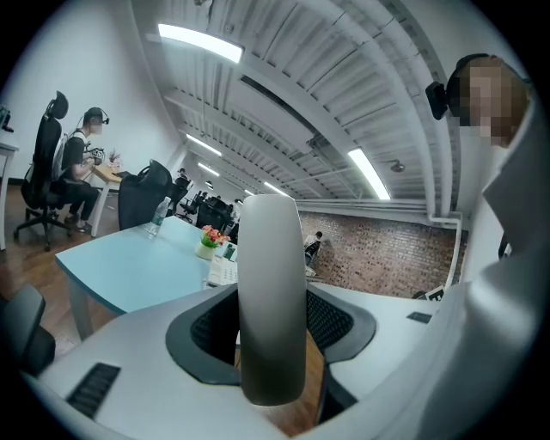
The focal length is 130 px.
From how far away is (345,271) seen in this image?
107.97 inches

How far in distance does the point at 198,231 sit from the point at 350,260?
3.179 metres

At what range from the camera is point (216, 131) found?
3246 millimetres

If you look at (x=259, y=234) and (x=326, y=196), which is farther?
(x=326, y=196)

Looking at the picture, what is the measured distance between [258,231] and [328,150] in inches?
110.93

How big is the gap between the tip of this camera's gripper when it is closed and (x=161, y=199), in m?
1.081

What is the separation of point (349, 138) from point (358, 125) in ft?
0.872

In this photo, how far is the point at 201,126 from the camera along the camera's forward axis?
3.219 m

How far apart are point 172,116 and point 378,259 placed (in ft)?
20.101

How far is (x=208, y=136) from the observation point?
12.033ft

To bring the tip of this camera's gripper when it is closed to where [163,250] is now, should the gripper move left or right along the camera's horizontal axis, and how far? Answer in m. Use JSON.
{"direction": "left", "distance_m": 0.547}

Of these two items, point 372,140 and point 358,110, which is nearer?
point 358,110

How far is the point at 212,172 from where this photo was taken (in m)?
4.785

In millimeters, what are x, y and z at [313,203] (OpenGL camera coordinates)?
(1329, 486, -4202)

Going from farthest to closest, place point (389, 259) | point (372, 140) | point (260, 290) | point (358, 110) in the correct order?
1. point (389, 259)
2. point (372, 140)
3. point (358, 110)
4. point (260, 290)

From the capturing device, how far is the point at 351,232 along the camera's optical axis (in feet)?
10.134

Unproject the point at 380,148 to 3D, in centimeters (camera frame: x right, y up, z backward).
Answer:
(176.4, 114.9, -163.8)

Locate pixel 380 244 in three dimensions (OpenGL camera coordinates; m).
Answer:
(2.348, -0.586, -2.361)

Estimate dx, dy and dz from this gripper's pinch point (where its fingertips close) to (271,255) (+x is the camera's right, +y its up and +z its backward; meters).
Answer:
(-0.009, 0.026, 0.017)

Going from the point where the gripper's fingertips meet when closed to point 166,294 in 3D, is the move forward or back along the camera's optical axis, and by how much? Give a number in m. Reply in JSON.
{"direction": "forward", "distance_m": 0.198}

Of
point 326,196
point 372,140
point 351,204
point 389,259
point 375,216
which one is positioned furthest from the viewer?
point 326,196

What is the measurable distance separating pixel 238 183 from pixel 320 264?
4284 mm

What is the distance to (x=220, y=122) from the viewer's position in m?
2.421

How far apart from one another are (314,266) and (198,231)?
10.882ft

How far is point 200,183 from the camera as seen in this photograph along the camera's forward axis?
4679mm

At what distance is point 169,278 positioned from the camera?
1.254 ft
